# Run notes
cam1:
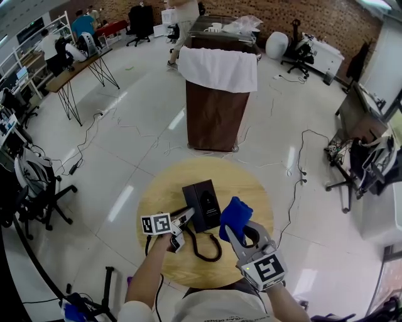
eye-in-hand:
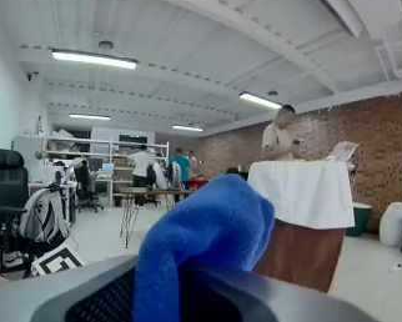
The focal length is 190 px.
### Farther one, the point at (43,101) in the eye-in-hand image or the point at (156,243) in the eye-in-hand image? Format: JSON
{"estimate": "point at (43,101) in the eye-in-hand image"}

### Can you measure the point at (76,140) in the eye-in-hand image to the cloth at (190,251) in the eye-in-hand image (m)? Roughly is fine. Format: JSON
{"estimate_m": 4.8}

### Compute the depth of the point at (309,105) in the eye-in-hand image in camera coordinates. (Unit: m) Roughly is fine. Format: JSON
{"estimate_m": 4.2}

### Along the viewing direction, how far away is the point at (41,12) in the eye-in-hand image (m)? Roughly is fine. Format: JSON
{"estimate_m": 1.4}

